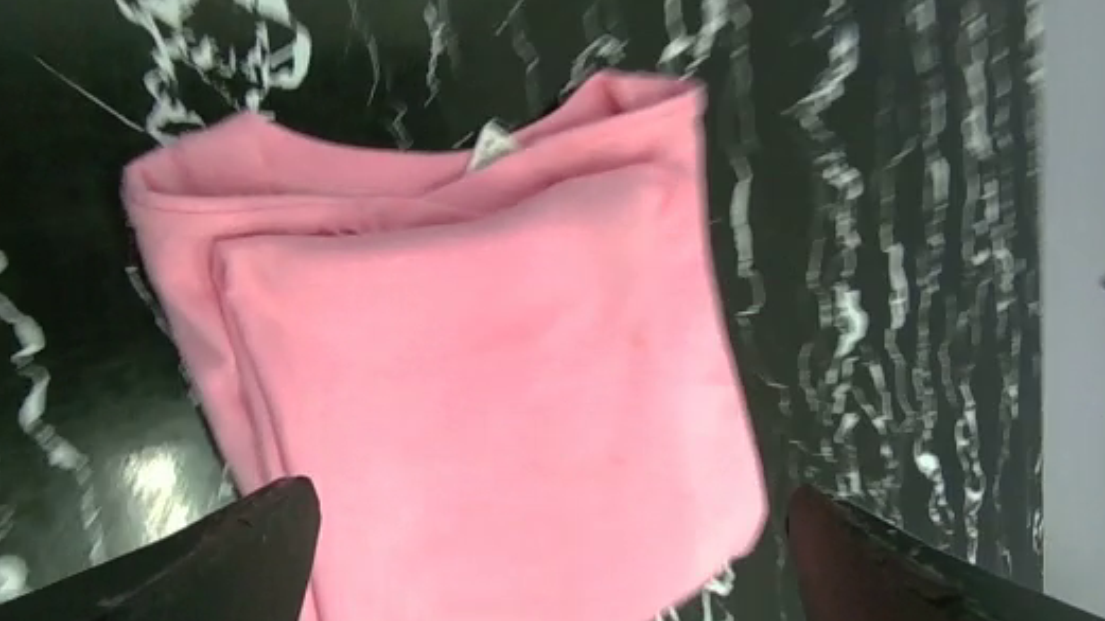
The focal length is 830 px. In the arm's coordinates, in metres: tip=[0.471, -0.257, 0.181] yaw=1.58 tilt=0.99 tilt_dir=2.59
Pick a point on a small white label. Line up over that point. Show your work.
Small white label: pixel (497, 143)
Spot straight below the gripper: (276, 424)
Error right in the picture ≈ 0.094 m
Error up in the picture ≈ 0.102 m
Picture right, in the arm's axes = (cos(yaw), sin(yaw)) = (cos(1.58), sin(1.58)) = (-0.009, 1.000)
Picture up, in the arm's axes = (-sin(yaw), cos(yaw)) = (-1.000, -0.009)
Move = error right × picture right + error up × picture up = 0.094 × (-0.009, 1.000) + 0.102 × (-1.000, -0.009) = (-0.103, 0.093) m
New position = tip + move = (0.471, -0.257) + (-0.103, 0.093) = (0.368, -0.164) m
Distance to move = √((-0.103)² + 0.093²) = 0.139 m
Lined up before the move (within 0.02 m)? 0.139 ≥ 0.02, so no
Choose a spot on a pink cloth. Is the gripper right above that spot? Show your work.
Pink cloth: pixel (486, 352)
Spot straight below the gripper: (276, 424)
Error right in the picture ≈ 0.074 m
Error up in the picture ≈ 0.021 m
Picture right, in the arm's axes = (cos(yaw), sin(yaw)) = (cos(1.58), sin(1.58)) = (-0.009, 1.000)
Picture up, in the arm's axes = (-sin(yaw), cos(yaw)) = (-1.000, -0.009)
Move = error right × picture right + error up × picture up = 0.074 × (-0.009, 1.000) + 0.021 × (-1.000, -0.009) = (-0.022, 0.074) m
New position = tip + move = (0.471, -0.257) + (-0.022, 0.074) = (0.449, -0.183) m
Distance to move = √((-0.022)² + 0.074²) = 0.077 m
Lined up (within 0.02 m)? 0.077 ≥ 0.02, so no
